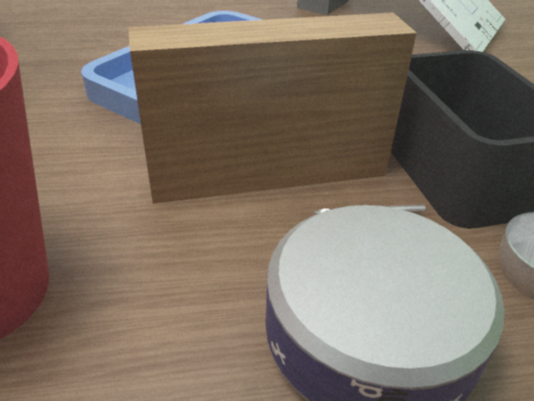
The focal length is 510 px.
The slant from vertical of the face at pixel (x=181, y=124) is 0 degrees.
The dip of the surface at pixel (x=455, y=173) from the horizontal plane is 90 degrees.
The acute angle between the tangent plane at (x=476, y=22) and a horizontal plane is 35 degrees.
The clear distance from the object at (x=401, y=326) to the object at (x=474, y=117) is 1.6 inches.
